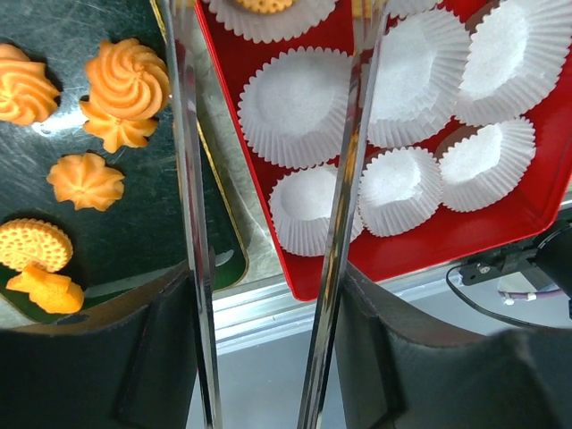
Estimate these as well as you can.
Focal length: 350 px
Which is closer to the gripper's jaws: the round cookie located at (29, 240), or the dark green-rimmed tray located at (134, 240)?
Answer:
the dark green-rimmed tray
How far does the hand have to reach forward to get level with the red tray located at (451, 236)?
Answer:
around 8.2 cm
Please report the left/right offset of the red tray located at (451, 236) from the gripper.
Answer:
right by 13.5 cm
